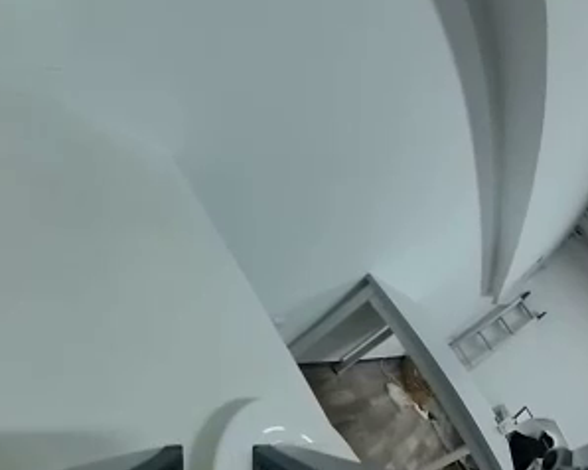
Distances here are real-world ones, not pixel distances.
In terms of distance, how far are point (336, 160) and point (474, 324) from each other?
447.2 centimetres

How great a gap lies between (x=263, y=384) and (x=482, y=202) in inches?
59.23

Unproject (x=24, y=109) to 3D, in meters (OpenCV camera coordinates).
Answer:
(-0.297, -0.168, 0.257)

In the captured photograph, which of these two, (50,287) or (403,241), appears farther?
(403,241)

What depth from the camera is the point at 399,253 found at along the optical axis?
126.6 cm

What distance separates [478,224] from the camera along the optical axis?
1558mm

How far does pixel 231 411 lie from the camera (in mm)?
168

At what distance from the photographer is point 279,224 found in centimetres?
74.7

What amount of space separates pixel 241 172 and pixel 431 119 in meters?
0.533

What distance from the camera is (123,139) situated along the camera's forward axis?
1.298 feet

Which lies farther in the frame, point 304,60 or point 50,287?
point 304,60

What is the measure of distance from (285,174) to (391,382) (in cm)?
281.9

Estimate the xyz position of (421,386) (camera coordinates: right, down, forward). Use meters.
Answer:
(1.469, 1.567, 2.981)

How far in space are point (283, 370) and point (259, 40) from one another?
1.520ft

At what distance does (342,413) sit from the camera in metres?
1.678

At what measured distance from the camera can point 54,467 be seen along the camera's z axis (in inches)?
2.74

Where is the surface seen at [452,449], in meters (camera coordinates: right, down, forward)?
(2.056, 2.386, 2.905)

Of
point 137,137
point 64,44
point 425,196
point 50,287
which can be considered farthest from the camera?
point 425,196

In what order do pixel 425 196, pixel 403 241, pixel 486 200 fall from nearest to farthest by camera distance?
pixel 425 196 → pixel 403 241 → pixel 486 200

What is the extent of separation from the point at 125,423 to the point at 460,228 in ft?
5.325

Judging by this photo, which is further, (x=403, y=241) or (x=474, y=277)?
(x=474, y=277)

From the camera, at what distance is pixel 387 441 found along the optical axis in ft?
6.090

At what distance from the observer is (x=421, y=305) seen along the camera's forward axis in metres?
2.092
